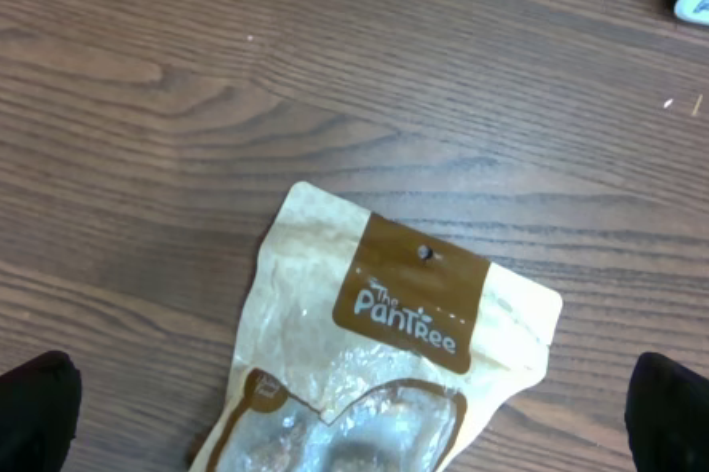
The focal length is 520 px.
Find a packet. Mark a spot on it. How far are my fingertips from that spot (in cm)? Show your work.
Where the fingertips would meet: pixel (342, 383), depth ≈ 9.5 cm
Packet: pixel (396, 332), depth ≈ 26.7 cm
Forward = object depth - fingertip depth = 26.7 - 9.5 = 17.2 cm
Right of the fingertips ≈ 2.6 cm
Down from the fingertips ≈ 3.5 cm
Straight-line distance = sqrt(forward^2 + right^2 + down^2) = sqrt(17.2^2 + 2.6^2 + 3.5^2) = 17.7 cm
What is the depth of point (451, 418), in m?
0.262
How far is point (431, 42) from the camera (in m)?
0.290
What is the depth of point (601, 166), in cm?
28.8
